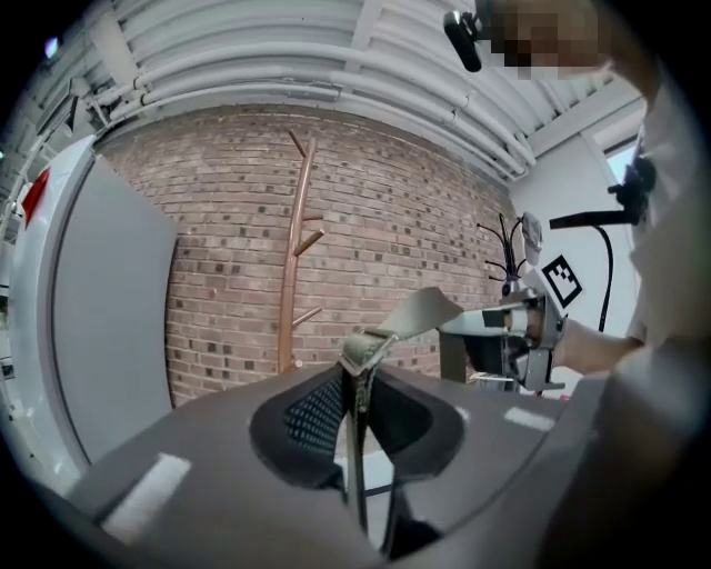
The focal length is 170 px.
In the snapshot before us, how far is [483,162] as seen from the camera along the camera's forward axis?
1.282 metres

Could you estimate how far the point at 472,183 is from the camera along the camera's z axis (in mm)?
1158

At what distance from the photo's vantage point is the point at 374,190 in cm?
86.4

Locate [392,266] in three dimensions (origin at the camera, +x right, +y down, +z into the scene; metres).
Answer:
(0.197, -0.091, 0.836)

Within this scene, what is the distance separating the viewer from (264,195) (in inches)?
27.83

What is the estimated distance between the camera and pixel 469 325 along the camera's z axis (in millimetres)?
161

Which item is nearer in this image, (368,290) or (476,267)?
(368,290)

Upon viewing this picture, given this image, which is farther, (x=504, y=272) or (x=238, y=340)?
(x=504, y=272)

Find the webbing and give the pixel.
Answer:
(414,318)

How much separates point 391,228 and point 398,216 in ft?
0.317

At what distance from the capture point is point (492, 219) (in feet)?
3.825

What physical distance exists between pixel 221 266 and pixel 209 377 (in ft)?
1.666

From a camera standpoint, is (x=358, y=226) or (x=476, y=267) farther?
(x=476, y=267)

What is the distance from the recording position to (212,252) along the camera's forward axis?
0.620 meters

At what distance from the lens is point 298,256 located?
394 millimetres

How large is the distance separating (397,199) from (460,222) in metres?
0.517

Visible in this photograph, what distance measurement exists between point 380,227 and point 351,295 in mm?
387

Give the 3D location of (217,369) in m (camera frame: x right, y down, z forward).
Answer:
(-0.603, 0.379, 0.569)
